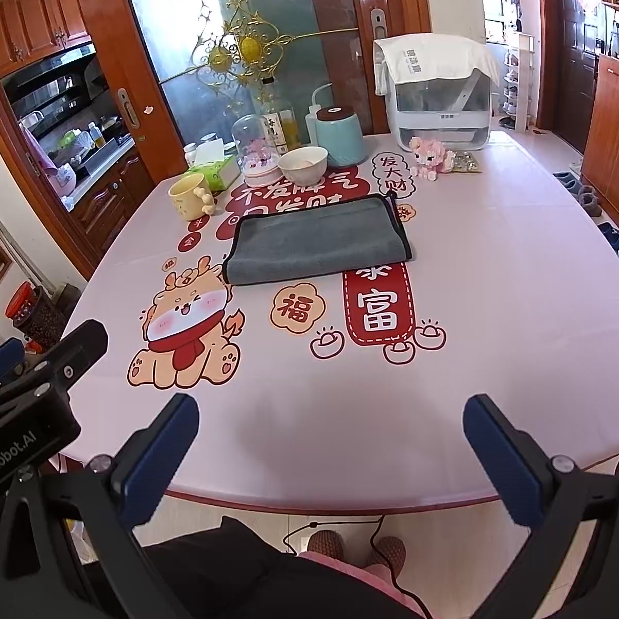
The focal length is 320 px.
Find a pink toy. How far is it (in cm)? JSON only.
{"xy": [433, 159], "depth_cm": 57.9}
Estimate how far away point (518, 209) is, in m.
0.51
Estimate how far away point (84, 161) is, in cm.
127.9
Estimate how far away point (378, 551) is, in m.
0.71
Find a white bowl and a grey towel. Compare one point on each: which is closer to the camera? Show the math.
White bowl: pixel (302, 167), depth ~ 60.5 cm
Grey towel: pixel (354, 234), depth ~ 51.4 cm
Depths: 51.4 < 60.5
Answer: grey towel
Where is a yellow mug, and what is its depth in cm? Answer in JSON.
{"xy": [193, 201], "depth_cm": 62.8}
